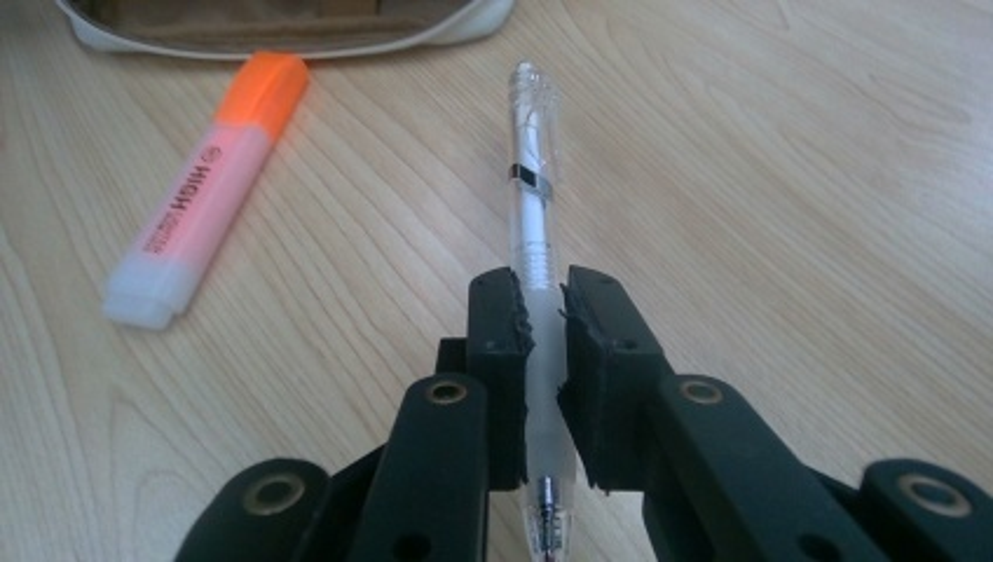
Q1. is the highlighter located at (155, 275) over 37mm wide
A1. no

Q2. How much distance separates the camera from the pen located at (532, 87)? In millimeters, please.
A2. about 145mm

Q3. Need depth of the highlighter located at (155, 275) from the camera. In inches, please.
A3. about 6in

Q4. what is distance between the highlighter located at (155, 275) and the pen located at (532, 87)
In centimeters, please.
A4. about 13cm

